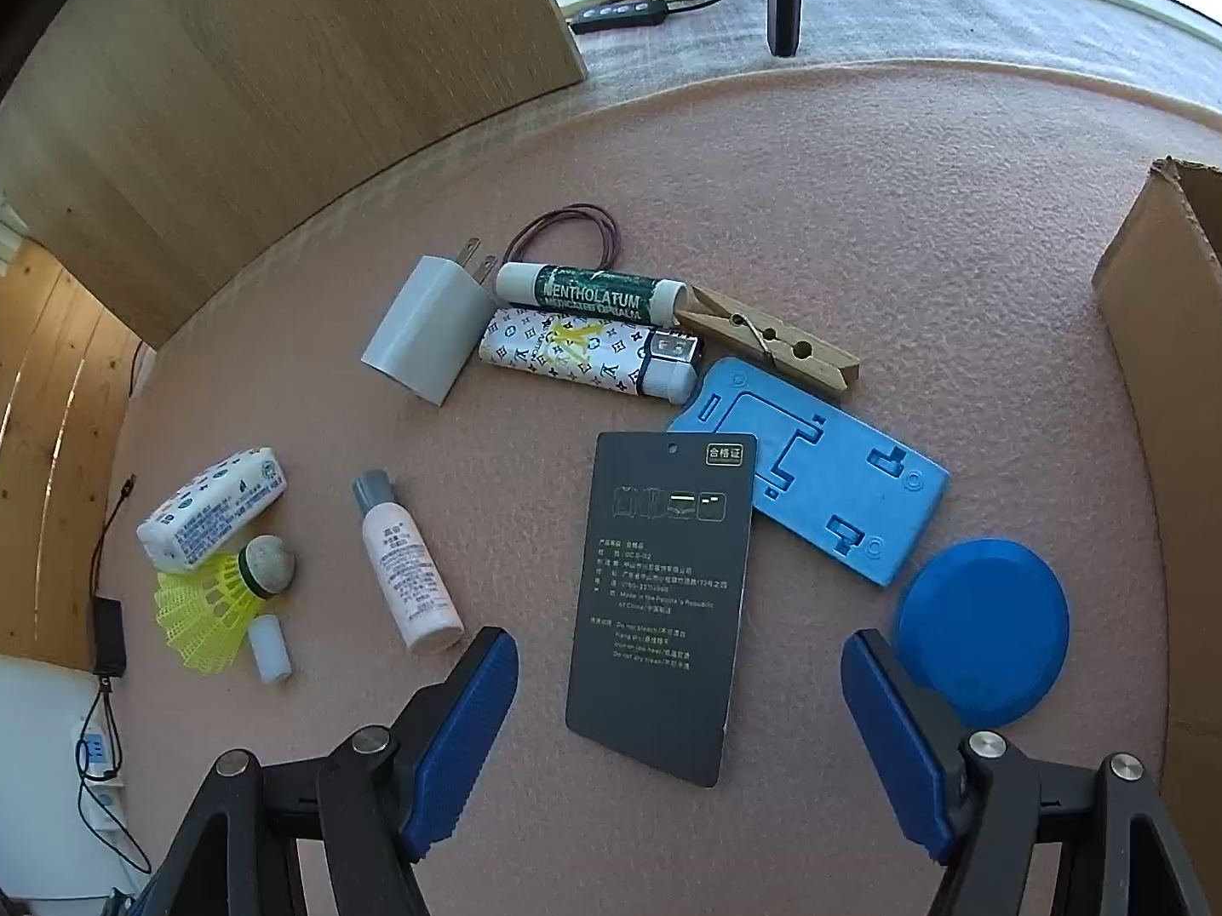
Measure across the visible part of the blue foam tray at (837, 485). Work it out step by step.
True size ≈ 3.7 cm
Edges: (771, 519), (839, 409)
Size in the image = √((839 - 771)² + (519 - 409)²) = 129 px
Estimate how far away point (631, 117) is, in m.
0.206
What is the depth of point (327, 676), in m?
0.177
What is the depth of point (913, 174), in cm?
16.2
